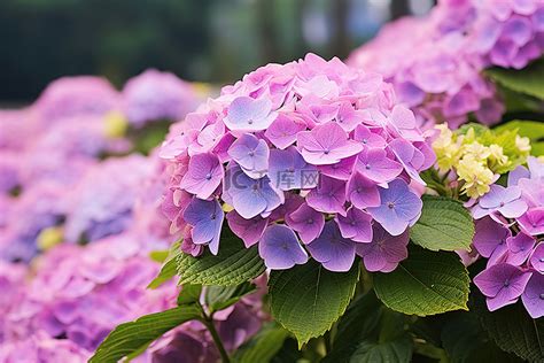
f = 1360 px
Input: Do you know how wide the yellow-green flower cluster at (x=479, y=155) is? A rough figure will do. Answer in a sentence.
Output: It's about 6 cm across.
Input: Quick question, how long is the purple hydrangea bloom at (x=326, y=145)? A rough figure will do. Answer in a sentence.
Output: I'd guess 4 cm.
